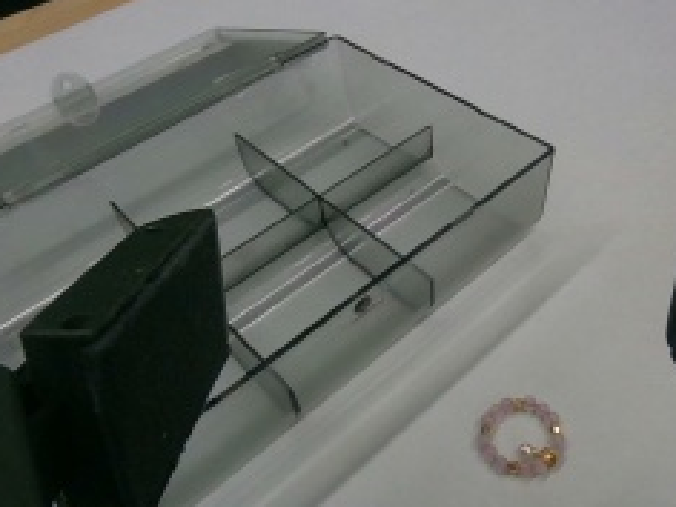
what depth is the point at 648,345 at
=> About 8 inches
Q: distance between the point at 648,345 and the point at 348,130?
=> About 7 inches
Is the point at 78,362 or is the point at 454,55 the farther one from the camera?
=> The point at 454,55
i need the depth for the point at 488,158
=> About 10 inches
